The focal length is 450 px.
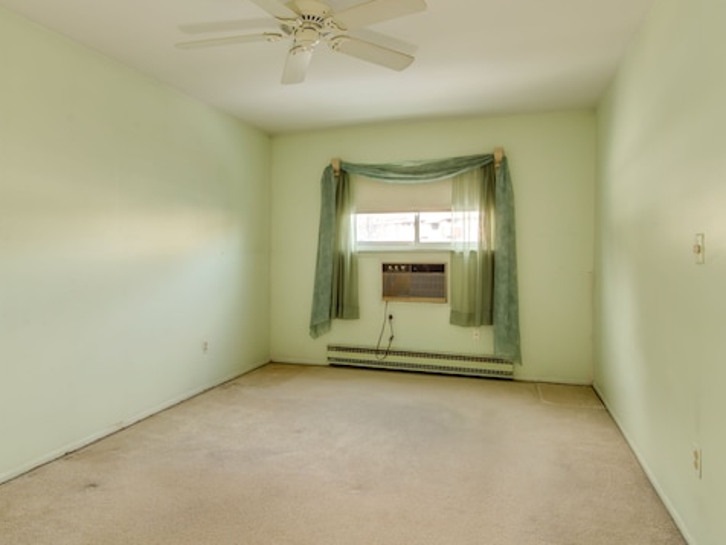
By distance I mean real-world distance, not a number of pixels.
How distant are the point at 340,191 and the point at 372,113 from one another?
848 millimetres

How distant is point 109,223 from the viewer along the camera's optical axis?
9.84 ft

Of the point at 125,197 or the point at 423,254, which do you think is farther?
the point at 423,254

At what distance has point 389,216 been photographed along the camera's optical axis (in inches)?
180

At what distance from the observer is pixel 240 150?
435 centimetres

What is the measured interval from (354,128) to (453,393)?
2725 mm

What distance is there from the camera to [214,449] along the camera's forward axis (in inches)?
109

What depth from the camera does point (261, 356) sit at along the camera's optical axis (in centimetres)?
480

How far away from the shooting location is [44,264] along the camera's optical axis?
2.60m

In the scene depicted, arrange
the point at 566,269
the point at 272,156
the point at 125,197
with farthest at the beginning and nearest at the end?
the point at 272,156
the point at 566,269
the point at 125,197

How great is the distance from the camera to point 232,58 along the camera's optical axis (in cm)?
293

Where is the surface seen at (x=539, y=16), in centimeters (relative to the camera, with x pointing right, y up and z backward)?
(95, 138, -237)

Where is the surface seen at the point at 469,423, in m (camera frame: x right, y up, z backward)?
(0.74, -1.04, -3.15)

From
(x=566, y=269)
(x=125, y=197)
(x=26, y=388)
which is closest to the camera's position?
(x=26, y=388)

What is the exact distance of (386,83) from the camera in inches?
132

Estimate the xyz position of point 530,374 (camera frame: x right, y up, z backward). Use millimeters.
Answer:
(1547, -940, -4180)

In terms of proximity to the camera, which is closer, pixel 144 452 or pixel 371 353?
pixel 144 452

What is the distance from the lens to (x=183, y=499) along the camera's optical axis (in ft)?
7.24

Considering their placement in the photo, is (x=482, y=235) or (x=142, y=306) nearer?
(x=142, y=306)

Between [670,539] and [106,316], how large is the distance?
3241mm

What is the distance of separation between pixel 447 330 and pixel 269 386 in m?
1.74

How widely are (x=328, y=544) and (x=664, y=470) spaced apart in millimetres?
1578

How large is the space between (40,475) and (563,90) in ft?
13.9
